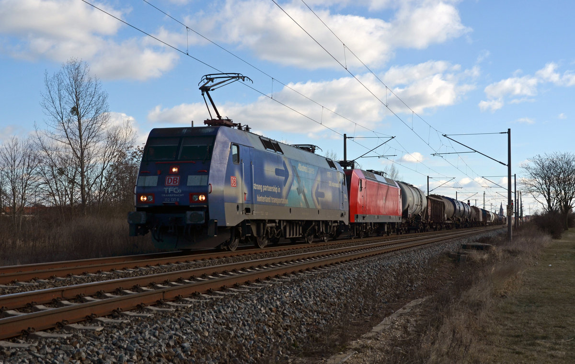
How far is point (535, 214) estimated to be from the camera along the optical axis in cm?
5581

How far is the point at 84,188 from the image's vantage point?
91.7 feet

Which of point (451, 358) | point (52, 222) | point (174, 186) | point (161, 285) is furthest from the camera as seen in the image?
point (52, 222)

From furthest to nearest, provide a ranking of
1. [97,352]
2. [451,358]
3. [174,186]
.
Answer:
[174,186] > [451,358] > [97,352]

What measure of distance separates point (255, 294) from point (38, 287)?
3.60 metres

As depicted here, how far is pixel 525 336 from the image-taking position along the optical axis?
777cm

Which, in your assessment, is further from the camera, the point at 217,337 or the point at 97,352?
the point at 217,337

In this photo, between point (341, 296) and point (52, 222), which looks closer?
point (341, 296)

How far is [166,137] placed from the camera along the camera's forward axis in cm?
1391

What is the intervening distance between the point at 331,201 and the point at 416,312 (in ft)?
43.1

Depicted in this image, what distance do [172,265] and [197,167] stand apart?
9.60 ft

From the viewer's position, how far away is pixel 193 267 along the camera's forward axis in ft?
35.8

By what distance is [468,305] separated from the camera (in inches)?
370

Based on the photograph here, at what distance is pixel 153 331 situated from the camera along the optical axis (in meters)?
5.56

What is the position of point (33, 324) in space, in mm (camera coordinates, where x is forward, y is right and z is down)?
(5355, -2769, 1550)

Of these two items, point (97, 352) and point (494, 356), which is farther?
point (494, 356)

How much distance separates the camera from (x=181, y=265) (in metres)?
11.3

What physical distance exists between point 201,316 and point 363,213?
2085 centimetres

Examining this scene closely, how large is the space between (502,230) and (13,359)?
53477 mm

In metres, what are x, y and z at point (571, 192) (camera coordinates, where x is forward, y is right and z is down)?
(58.59, 33.95, 1.29)

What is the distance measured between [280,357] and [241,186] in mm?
8462

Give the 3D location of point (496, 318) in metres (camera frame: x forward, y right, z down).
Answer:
(9.06, 3.85, 2.52)

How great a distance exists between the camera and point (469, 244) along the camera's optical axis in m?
21.5
